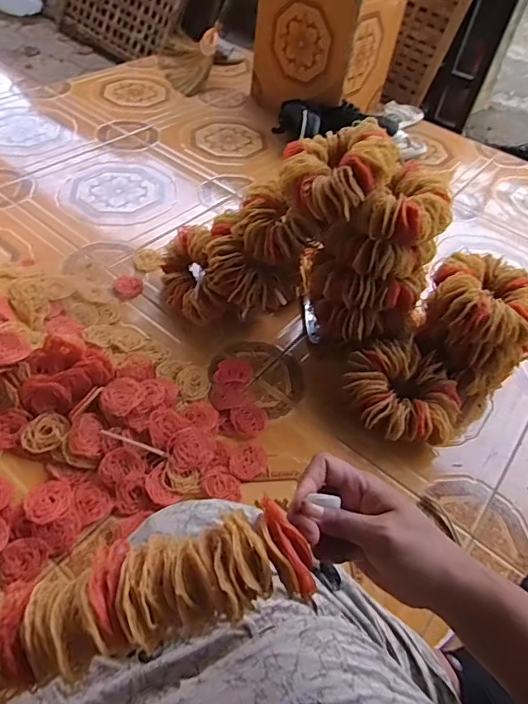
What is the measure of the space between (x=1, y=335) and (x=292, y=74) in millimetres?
1200

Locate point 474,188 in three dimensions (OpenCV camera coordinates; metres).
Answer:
(0.609, -0.473, 1.410)

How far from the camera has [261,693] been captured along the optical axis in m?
0.442

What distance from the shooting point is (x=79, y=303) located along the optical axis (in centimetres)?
90.0

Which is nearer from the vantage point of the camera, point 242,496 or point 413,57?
point 242,496

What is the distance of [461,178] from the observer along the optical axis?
1.425 meters

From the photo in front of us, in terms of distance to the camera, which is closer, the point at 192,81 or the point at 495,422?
the point at 495,422

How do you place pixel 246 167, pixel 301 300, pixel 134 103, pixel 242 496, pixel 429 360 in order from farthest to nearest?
1. pixel 134 103
2. pixel 246 167
3. pixel 301 300
4. pixel 429 360
5. pixel 242 496

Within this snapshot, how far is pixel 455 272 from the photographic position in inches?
31.47

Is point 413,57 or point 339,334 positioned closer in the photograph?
point 339,334

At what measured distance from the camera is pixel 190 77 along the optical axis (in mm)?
1623

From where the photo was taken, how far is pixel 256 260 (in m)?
0.802

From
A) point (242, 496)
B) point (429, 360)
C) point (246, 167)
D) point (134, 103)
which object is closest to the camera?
point (242, 496)

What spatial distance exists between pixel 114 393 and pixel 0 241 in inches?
20.12

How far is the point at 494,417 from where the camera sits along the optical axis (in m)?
0.864

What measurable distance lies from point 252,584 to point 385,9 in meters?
1.549

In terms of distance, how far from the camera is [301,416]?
0.813 m

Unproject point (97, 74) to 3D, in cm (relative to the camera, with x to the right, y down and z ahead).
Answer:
(-56.4, -94.1, 161.0)

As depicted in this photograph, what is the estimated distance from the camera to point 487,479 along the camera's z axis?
77.1 centimetres

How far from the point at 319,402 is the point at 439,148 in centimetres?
106.1

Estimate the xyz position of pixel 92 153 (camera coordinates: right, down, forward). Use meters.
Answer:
(-0.458, -0.530, 1.281)

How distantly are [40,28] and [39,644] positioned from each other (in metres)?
2.600

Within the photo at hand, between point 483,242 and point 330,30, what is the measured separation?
2.363 ft
